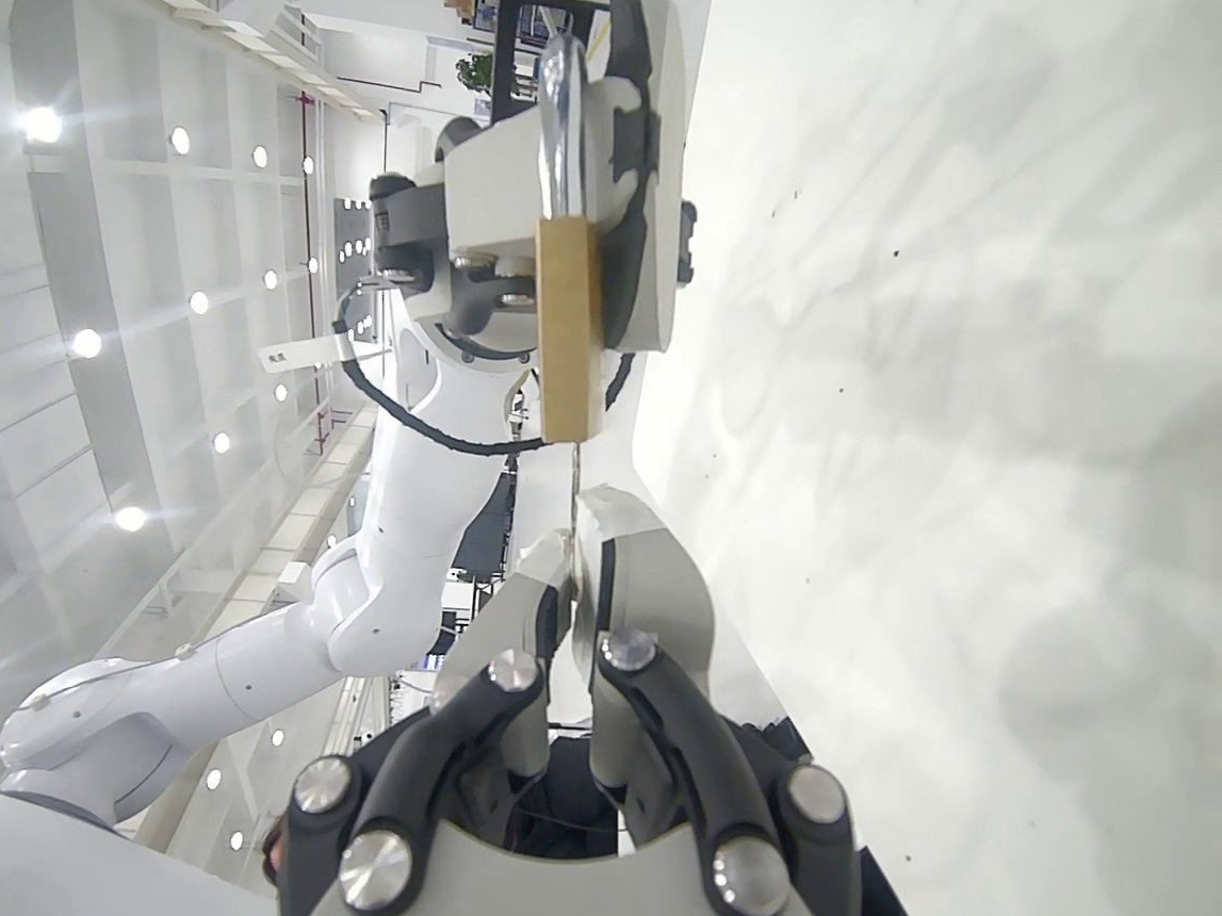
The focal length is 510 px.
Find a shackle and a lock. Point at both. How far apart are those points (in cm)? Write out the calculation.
Shackle: pixel (557, 97), depth ≈ 7.6 cm
Lock: pixel (567, 331), depth ≈ 8.7 cm
Difference across the image ≈ 3.2 cm
Depth difference = 8.7 - 7.6 = 1.1 cm
Total distance = √(difference across the image² + depth difference²) = √(3.2² + 1.1²) = 3.4 cm
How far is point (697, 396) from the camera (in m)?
0.41
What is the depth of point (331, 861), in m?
0.06
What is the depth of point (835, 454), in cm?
24.5
